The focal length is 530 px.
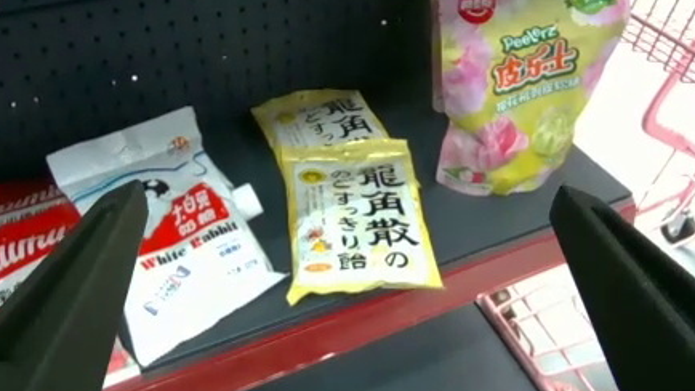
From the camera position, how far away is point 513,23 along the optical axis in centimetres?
46.5

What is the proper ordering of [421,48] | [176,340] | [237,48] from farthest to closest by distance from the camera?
[421,48] → [237,48] → [176,340]

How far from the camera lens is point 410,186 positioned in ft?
1.679

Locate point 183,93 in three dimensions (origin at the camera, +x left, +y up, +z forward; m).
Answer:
(0.180, 0.110, 0.568)

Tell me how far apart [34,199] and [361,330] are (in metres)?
0.341

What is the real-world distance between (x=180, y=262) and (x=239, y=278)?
0.165ft

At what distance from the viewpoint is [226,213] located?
45.4 centimetres

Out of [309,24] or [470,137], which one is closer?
[470,137]

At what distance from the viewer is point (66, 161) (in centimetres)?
45.3

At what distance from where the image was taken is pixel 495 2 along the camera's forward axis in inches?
18.20

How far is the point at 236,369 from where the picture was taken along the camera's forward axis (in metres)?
0.412

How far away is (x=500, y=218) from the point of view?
1.710 feet

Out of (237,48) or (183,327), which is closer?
(183,327)

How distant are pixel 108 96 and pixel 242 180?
16.2cm

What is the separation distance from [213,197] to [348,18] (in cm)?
27.2

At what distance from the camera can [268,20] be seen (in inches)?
22.02

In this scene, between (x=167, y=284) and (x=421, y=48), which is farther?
(x=421, y=48)

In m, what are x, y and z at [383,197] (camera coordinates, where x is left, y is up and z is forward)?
(-0.032, -0.003, 0.499)

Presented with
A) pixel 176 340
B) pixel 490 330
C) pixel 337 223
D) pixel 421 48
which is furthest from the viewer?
pixel 490 330

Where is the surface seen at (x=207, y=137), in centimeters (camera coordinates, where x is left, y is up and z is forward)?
(15.9, 6.5, 58.7)

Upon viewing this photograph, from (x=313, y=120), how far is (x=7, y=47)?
30.0 cm

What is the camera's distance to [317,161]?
1.766 feet

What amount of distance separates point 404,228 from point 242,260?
14.5 centimetres
